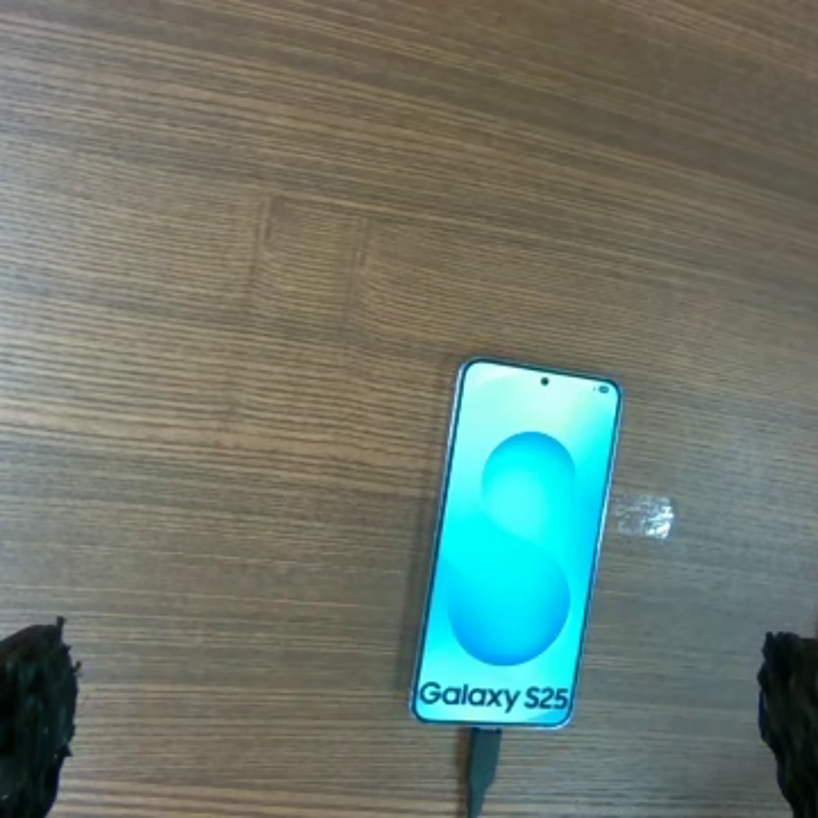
(1) I'm curious how long the phone at pixel 537,416 is.
Solution: approx. 14.5 centimetres
(2) Any idea how wide the phone at pixel 537,416 is?
Solution: approx. 6.8 centimetres
(3) In this picture, how far from the camera is the phone at pixel 537,416?
Solution: approx. 29.5 centimetres
